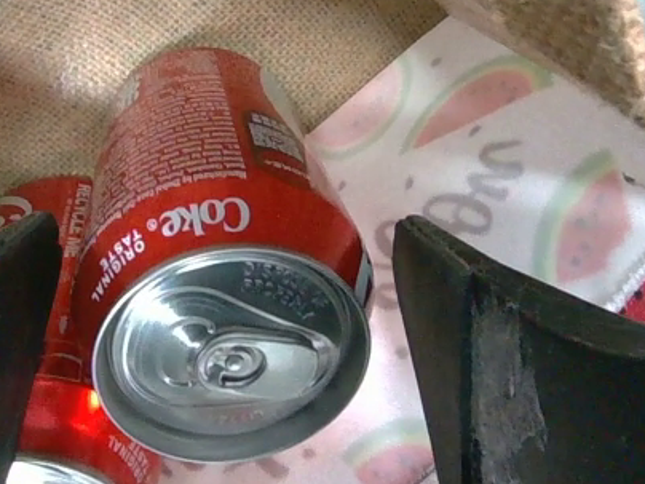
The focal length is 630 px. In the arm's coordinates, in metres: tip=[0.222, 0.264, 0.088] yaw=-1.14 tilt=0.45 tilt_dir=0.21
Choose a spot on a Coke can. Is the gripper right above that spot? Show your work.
Coke can: at (80, 478)
Going straight down, the gripper lands at: (236, 221)
Error right in the image ≈ -0.035 m
Error up in the image ≈ -0.037 m
Image right, in the arm's axes = (cos(yaw), sin(yaw)) = (cos(-1.14), sin(-1.14)) = (0.418, -0.909)
Image up, in the arm's axes = (-sin(yaw), cos(yaw)) = (0.909, 0.418)
Move = error right × image right + error up × image up = -0.035 × (0.418, -0.909) + (-0.037) × (0.909, 0.418) = (-0.048, 0.016) m
Goal = tip + move = (0.222, 0.264) + (-0.048, 0.016) = (0.174, 0.280) m
Length of the move = √((-0.048)² + 0.016²) = 0.051 m
Lined up (within 0.02 m)? 0.051 ≥ 0.02, so no
